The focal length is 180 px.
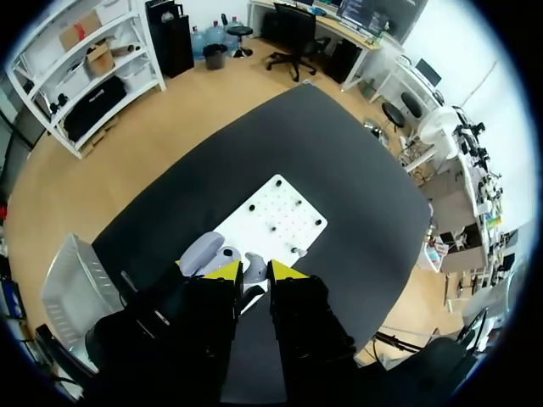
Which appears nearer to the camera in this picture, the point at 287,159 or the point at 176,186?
the point at 176,186

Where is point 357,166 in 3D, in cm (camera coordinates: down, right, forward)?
(-8.6, 26.7, 44.2)

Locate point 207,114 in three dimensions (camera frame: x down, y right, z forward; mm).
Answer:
(-708, -454, 1359)

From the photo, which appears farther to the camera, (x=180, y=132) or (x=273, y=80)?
(x=273, y=80)

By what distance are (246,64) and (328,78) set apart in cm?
101.5

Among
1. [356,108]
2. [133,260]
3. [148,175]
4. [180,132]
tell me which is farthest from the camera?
[356,108]

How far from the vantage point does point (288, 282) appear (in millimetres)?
84

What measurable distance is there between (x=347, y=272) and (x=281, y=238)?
0.587 ft

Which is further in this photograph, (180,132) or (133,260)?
(180,132)

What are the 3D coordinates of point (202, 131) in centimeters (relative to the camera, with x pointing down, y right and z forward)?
(-52.7, -46.4, 130.1)

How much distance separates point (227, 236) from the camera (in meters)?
0.342

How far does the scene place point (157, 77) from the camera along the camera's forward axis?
1.247m

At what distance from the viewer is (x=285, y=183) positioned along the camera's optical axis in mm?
393

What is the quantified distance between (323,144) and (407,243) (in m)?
0.393

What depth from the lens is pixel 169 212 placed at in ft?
1.145

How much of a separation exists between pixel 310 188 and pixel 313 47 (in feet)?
5.566

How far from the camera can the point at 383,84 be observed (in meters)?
1.396

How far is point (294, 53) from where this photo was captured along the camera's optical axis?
5.134 ft

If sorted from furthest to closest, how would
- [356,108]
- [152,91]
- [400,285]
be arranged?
[356,108] > [152,91] > [400,285]

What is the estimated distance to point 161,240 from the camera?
328 mm

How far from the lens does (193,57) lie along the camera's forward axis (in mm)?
1540

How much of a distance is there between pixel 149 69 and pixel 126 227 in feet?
5.553

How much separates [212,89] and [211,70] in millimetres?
378
